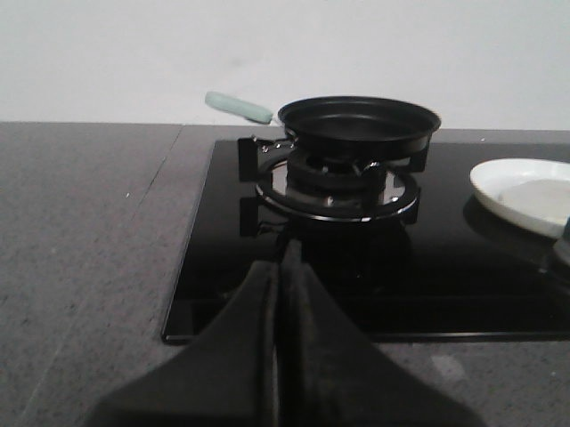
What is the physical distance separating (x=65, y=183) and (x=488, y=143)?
58.7cm

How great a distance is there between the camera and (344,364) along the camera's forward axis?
0.226 feet

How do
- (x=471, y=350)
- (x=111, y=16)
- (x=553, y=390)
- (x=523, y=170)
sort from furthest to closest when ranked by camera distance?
(x=111, y=16)
(x=523, y=170)
(x=471, y=350)
(x=553, y=390)

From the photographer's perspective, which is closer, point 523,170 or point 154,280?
point 154,280

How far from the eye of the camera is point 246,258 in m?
0.357

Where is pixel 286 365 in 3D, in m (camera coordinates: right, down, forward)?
(0.000, 0.036, 0.092)

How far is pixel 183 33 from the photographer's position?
0.667 metres

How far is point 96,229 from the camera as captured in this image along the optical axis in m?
0.402

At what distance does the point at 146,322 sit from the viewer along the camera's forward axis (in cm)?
29.1

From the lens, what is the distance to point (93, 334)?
28.0 cm

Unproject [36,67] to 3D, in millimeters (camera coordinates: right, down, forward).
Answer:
(-381, -194, 673)

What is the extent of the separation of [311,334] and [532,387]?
23.5cm

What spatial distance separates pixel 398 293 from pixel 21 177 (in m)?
0.433

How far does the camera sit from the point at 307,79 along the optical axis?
2.343 ft

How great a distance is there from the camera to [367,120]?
52.5 cm

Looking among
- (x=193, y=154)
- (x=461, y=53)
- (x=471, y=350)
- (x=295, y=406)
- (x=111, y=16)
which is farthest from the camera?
(x=461, y=53)

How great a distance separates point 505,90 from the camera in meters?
0.746

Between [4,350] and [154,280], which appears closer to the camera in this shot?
[4,350]

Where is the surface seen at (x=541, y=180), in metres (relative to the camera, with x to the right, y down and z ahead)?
(0.277, -0.015, 0.476)

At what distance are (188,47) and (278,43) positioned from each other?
0.457 feet

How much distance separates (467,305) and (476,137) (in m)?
0.482

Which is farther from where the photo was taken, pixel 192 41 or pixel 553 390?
pixel 192 41
